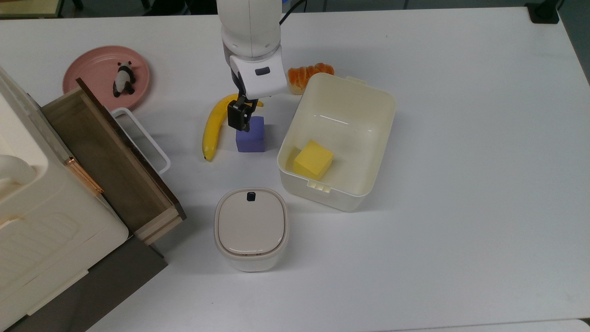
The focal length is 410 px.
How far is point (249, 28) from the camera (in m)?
0.54
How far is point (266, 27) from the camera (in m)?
0.55
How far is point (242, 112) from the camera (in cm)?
69.0
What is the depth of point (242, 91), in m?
0.69
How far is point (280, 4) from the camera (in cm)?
54.0
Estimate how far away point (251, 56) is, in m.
0.59
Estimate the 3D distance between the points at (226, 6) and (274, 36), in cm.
8.8
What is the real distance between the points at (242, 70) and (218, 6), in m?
0.09
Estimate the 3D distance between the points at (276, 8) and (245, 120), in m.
0.24
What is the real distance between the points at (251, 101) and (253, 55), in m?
0.14
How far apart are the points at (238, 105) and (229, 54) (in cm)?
10.2
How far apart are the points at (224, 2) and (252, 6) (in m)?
0.04
